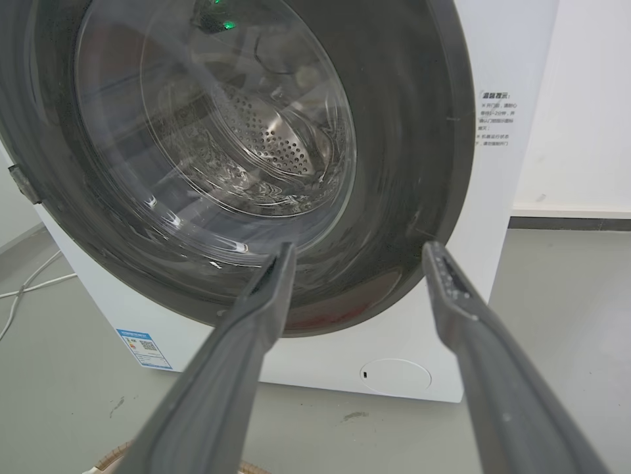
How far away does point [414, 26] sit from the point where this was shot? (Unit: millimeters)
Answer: Roughly 202 millimeters
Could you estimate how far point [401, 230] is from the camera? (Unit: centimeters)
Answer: Roughly 29.1 centimeters
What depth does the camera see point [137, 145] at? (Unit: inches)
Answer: Roughly 16.1 inches
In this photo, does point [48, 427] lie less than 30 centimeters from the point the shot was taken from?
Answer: No
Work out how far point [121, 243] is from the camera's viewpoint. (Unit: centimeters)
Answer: Roughly 43.6 centimeters
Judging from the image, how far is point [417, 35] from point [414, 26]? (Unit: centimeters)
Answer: Roughly 0.6 centimeters
